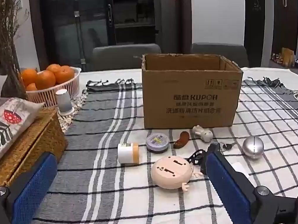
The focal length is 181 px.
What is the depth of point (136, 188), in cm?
29.1
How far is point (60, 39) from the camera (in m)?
1.73
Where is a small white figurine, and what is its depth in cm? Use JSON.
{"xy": [203, 133], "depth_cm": 37.6}
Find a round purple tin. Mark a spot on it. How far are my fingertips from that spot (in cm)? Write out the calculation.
Where the fingertips would meet: pixel (131, 148), depth ≈ 13.1 cm
Round purple tin: pixel (157, 143), depth ≈ 36.9 cm
Ahead = object depth − fingertip depth = 36.9 − 13.1 = 23.8 cm
Right of the fingertips ≈ 5.5 cm
Down from the fingertips ≈ 5.2 cm
Straight-line distance = √(ahead² + right² + down²) = √(23.8² + 5.5² + 5.2²) = 25.0 cm
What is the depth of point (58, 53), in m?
1.81
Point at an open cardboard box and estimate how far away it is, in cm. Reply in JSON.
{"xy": [191, 96], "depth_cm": 38.0}
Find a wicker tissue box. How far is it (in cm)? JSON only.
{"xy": [27, 152], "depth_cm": 25.7}
